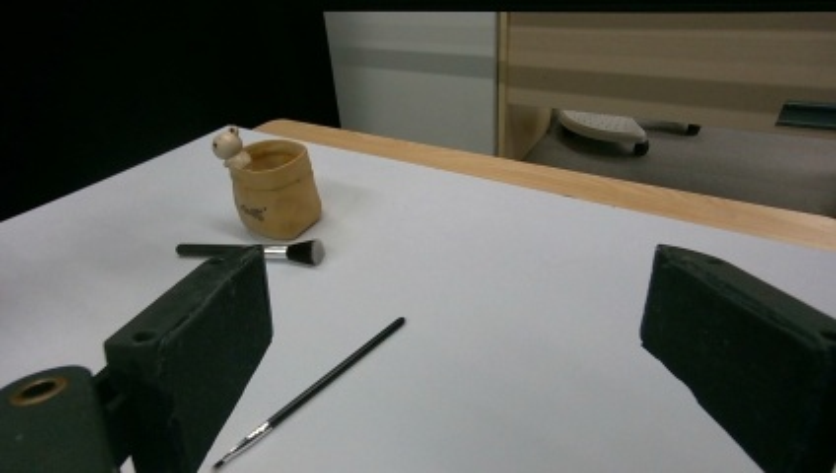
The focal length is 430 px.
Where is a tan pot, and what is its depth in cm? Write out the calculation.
Position in the image: (275, 186)
Edges: (236, 200), (312, 181)
Span in pixels = √((312 − 236)² + (200 − 181)²) = 78 px
Physical span ≈ 7.4 cm
Depth = focal length × physical span / span in pixels = 430 × 7.4 / 78 = 40.8 cm
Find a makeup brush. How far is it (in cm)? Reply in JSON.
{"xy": [306, 251], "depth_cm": 37.7}
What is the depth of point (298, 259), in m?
0.382
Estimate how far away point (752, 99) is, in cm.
116.1
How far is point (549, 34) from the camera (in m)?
1.338
